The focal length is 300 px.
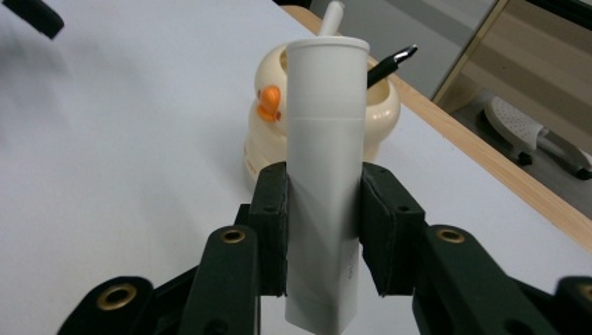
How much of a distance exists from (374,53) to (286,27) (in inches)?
47.03

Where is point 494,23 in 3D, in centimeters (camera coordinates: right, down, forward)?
(76.7, -55.5, 115.8)

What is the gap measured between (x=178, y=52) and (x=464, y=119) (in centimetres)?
172.7

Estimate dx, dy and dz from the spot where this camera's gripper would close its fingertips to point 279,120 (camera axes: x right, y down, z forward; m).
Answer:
(-0.018, -0.035, 0.072)

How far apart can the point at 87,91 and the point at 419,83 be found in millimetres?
1432

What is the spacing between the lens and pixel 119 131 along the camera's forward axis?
9.99 inches

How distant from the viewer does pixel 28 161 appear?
21.6cm

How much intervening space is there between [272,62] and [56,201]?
6.73 inches

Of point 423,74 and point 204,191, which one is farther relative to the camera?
point 423,74

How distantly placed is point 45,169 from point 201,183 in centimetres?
10.8

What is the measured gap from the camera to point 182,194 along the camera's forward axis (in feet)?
0.74

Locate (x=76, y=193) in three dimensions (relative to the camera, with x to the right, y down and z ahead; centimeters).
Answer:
(-15.1, 1.8, 20.8)

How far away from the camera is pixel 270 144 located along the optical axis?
205 millimetres

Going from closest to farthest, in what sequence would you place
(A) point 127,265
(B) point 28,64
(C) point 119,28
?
(A) point 127,265
(B) point 28,64
(C) point 119,28

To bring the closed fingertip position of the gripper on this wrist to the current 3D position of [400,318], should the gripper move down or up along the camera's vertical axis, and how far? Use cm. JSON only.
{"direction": "down", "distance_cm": 9.5}

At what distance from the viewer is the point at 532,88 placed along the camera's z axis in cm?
114.6

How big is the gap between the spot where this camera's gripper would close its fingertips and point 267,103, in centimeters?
8.6

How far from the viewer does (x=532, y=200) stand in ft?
1.18

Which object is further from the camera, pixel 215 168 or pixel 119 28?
pixel 119 28

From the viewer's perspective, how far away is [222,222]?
0.720 feet

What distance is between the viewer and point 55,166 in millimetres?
218

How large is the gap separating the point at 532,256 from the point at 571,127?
1172 mm

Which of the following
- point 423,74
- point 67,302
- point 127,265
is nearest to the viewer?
point 67,302

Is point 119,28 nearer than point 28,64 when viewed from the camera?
No

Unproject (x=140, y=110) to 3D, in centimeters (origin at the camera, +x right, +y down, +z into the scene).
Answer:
(-14.2, -5.1, 27.6)

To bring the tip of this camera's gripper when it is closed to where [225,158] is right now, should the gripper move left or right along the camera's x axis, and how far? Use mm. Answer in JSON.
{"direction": "left", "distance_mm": 69}

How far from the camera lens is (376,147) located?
0.706ft
